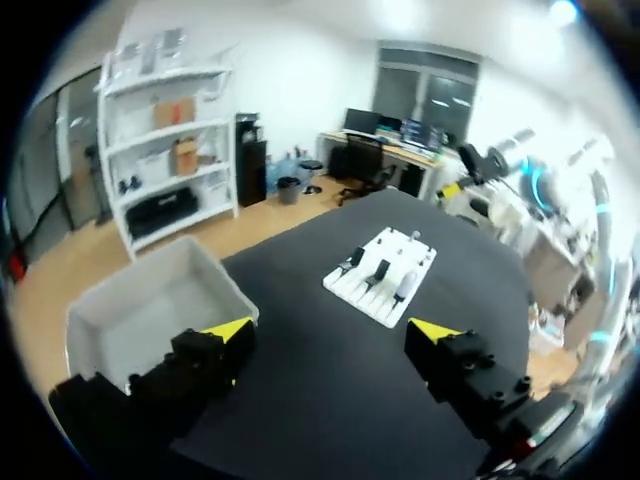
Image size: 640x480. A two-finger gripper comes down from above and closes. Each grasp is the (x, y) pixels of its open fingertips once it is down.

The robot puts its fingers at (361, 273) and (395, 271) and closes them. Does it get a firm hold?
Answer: Yes

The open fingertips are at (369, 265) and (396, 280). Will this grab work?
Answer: Yes

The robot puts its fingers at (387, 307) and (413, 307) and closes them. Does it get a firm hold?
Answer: No

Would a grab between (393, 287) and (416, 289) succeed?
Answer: Yes

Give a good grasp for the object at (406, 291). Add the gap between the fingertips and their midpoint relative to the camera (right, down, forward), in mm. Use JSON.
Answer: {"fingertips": [[393, 283], [414, 295]], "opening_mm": 44, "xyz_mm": [132, 80, 350]}

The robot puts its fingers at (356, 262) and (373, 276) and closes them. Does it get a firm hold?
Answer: No

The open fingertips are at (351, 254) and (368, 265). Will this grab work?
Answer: Yes

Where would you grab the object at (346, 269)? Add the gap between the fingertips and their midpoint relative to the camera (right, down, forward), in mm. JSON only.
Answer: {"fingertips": [[335, 275], [363, 257]], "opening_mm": 88, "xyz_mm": [43, 44, 426]}

